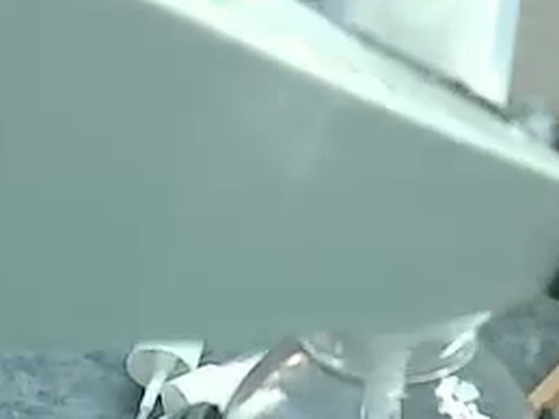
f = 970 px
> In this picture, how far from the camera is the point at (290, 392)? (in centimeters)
11.3 centimeters.
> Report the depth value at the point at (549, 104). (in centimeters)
49.5 centimeters.
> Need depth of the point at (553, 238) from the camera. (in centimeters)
8.5 centimeters.
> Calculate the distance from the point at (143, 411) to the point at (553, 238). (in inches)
10.0 inches.
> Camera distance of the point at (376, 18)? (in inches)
3.3 inches.
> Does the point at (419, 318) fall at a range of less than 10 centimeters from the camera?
Yes.
